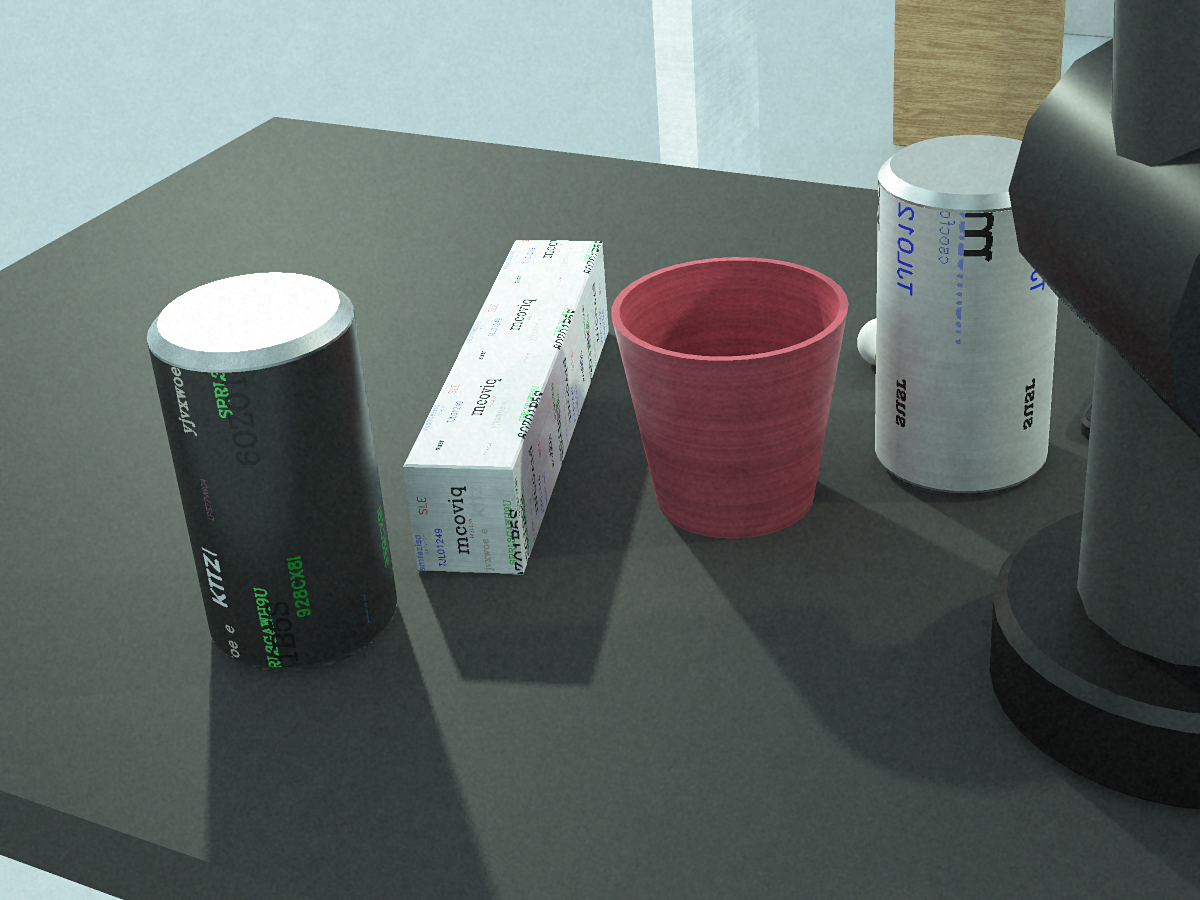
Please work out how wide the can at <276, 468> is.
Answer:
6.4 centimetres
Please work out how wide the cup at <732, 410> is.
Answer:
7.4 centimetres
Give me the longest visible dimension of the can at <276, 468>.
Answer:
13.3 centimetres
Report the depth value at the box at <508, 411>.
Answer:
66.2 centimetres
